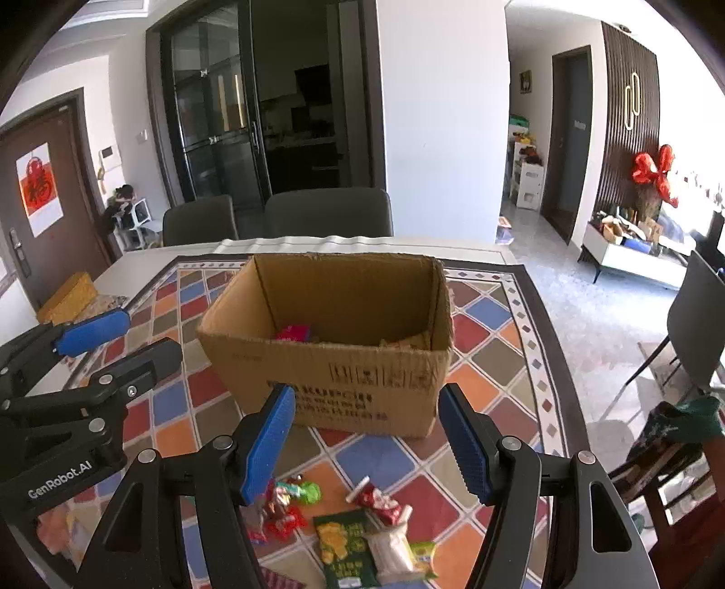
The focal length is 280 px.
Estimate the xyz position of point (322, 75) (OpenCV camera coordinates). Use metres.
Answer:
(-0.456, -2.461, 2.110)

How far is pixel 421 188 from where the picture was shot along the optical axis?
50.20 inches

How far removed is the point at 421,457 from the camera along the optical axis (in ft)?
0.893

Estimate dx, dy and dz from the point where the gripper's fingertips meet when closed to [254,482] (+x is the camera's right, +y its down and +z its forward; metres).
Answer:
(-0.034, 0.013, -0.063)

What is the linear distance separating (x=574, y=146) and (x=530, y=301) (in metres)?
3.001

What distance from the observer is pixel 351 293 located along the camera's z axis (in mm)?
343

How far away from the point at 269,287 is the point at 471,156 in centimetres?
121.5

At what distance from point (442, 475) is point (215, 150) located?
1.973 metres

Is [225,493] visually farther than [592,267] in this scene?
No

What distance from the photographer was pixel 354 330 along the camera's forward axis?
38.1 cm

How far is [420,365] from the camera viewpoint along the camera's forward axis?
199 mm

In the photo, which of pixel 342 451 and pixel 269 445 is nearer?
pixel 269 445

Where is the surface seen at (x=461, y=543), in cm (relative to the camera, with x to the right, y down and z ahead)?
(9.2, 22.6, 19.0)

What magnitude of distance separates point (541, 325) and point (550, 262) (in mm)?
2023

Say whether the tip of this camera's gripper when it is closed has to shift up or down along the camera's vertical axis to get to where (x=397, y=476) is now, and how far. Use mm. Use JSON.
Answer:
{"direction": "down", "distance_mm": 138}

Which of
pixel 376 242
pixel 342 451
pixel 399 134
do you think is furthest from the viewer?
pixel 399 134

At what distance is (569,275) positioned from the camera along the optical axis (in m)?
1.797

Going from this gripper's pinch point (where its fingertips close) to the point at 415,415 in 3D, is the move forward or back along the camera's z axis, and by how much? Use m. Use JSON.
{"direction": "forward", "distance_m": 0.119}

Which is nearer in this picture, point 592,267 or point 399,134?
point 399,134

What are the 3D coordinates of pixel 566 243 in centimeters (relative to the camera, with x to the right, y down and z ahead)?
(201.0, -69.3, 222.1)

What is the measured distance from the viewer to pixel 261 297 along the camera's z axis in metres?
0.359

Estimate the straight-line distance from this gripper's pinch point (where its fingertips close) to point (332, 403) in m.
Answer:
0.139

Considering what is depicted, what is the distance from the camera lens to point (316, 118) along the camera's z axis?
100.02 inches

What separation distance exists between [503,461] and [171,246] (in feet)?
3.574

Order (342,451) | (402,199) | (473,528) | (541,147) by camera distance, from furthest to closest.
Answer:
(541,147), (402,199), (342,451), (473,528)

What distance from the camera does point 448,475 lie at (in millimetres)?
253

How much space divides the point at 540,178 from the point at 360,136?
2589 millimetres
